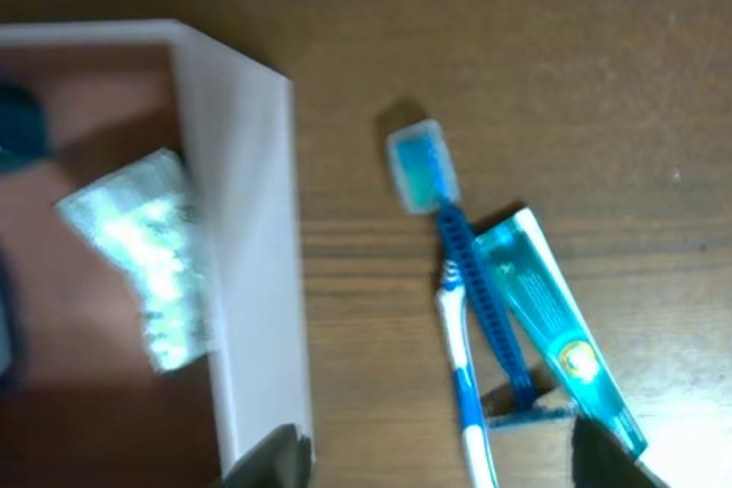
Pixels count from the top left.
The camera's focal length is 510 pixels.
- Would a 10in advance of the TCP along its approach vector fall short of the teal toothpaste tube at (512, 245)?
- no
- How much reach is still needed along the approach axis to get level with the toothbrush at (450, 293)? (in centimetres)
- 13.8cm
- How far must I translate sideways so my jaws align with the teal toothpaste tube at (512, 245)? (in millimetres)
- right: 42mm
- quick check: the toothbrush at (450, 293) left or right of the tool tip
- right
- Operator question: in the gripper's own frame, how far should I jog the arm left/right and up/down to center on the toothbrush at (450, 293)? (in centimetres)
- right: 1.5cm, down: 3.9cm
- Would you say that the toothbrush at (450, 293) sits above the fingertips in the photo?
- yes
